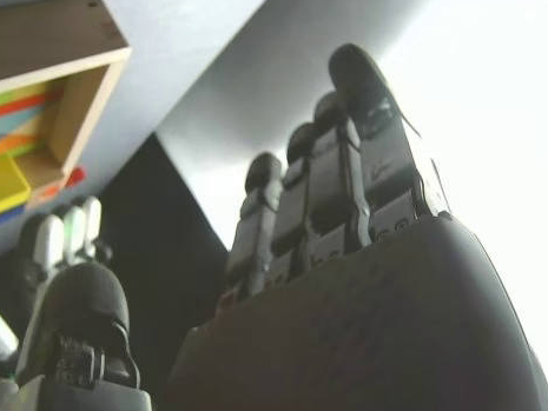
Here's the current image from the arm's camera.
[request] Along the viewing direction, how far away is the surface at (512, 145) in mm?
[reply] 375 mm.
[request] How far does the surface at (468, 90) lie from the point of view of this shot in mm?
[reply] 374 mm.
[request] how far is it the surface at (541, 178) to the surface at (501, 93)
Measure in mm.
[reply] 90 mm.
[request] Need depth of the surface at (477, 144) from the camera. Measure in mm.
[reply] 388 mm.
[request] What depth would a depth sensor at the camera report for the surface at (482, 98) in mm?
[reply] 372 mm.
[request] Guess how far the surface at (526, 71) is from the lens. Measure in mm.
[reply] 348 mm.
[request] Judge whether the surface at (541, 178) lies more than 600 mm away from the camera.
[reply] No.
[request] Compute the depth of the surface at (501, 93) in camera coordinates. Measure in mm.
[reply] 364 mm.
